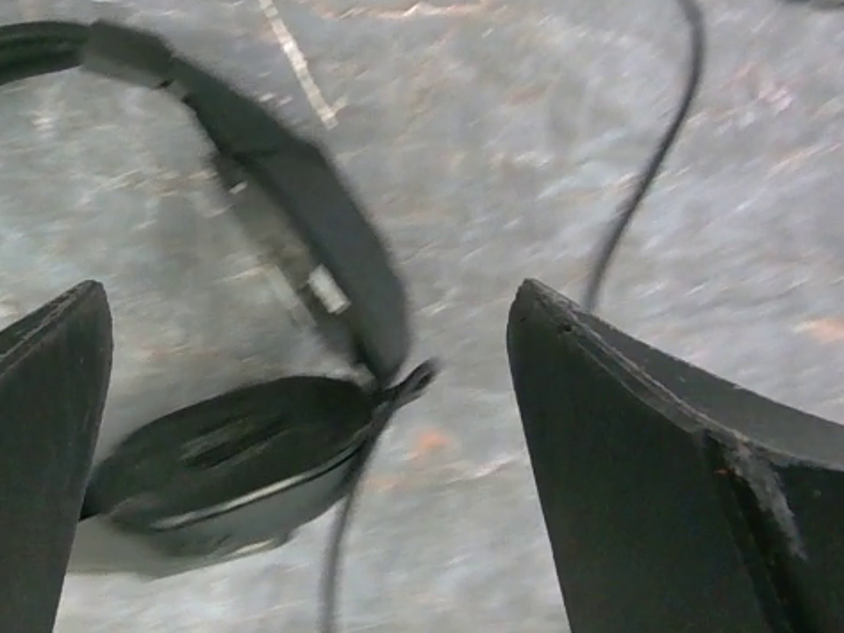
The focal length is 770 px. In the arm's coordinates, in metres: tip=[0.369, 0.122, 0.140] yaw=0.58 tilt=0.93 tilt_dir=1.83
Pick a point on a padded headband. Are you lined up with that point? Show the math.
Padded headband: pixel (2, 54)
Spot straight below the gripper: (170, 250)
Offset right in the picture ≈ -0.053 m
Offset up in the picture ≈ 0.059 m
Picture right, in the arm's axes = (cos(yaw), sin(yaw)) = (cos(0.58), sin(0.58)) = (0.836, 0.548)
Picture up, in the arm's axes = (-sin(yaw), cos(yaw)) = (-0.548, 0.836)
Move = offset right × picture right + offset up × picture up = -0.053 × (0.836, 0.548) + 0.059 × (-0.548, 0.836) = (-0.077, 0.020) m
Target = tip + move = (0.369, 0.122) + (-0.077, 0.020) = (0.292, 0.142) m
Distance to move = √((-0.077)² + 0.020²) = 0.080 m
Lined up (within 0.02 m)? 0.080 ≥ 0.02, so no
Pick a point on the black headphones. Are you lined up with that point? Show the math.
Black headphones: pixel (234, 468)
Spot straight below the gripper: (170, 250)
Offset right in the picture ≈ 0.007 m
Offset up in the picture ≈ -0.060 m
Picture right, in the arm's axes = (cos(yaw), sin(yaw)) = (cos(0.58), sin(0.58)) = (0.836, 0.548)
Picture up, in the arm's axes = (-sin(yaw), cos(yaw)) = (-0.548, 0.836)
Move = offset right × picture right + offset up × picture up = 0.007 × (0.836, 0.548) + (-0.060) × (-0.548, 0.836) = (0.039, -0.046) m
Target = tip + move = (0.369, 0.122) + (0.039, -0.046) = (0.408, 0.076) m
Distance to move = √(0.039² + (-0.046)²) = 0.060 m
Lined up (within 0.02 m)? 0.060 ≥ 0.02, so no
